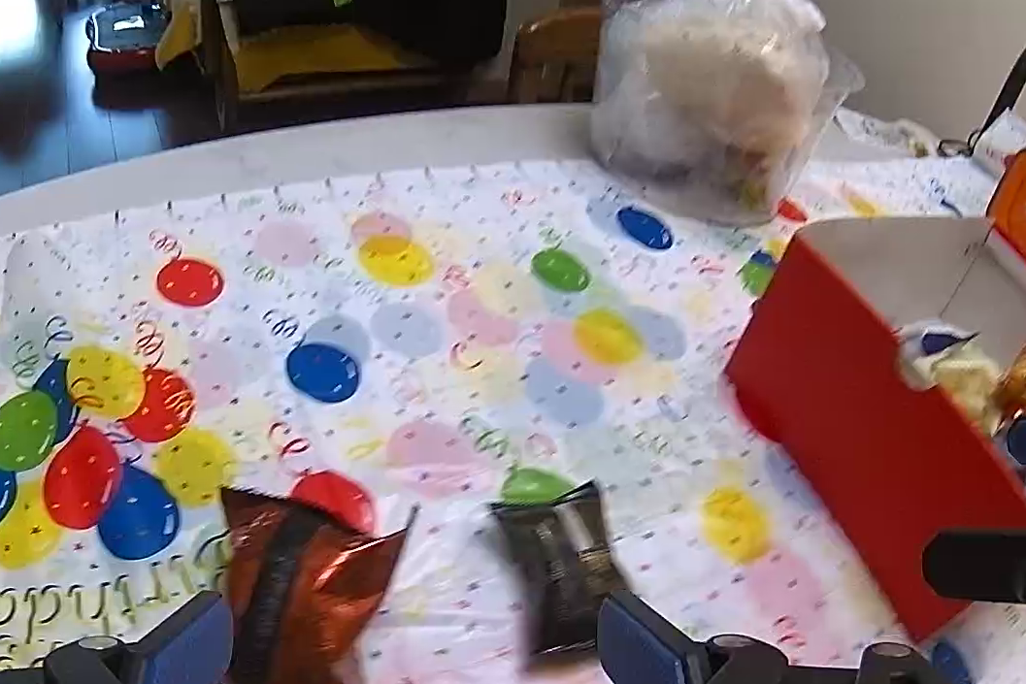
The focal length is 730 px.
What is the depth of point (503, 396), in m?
0.386
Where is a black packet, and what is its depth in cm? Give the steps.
Location: (559, 570)
Endpoints: (546, 500), (586, 652)
Span in pixels = sqrt((586 - 546)**2 + (652 - 500)**2) = 157 px
True span ~ 6.7 cm
Depth = focal length * true span / span in pixels = 730 * 6.7 / 157 = 31.2 cm
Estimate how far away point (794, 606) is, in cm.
31.7
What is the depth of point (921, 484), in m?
0.292
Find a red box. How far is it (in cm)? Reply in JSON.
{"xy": [861, 443], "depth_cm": 32.8}
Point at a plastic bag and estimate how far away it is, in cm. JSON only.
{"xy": [716, 74], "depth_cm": 44.1}
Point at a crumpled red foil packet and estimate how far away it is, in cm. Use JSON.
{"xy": [308, 607], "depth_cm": 24.4}
